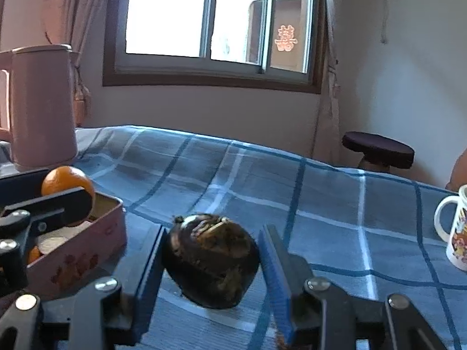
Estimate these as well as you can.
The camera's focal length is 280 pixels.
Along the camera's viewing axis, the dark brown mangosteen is 10.0 cm out.
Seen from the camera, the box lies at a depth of 22.3 cm.
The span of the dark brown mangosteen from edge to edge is 3.9 cm.
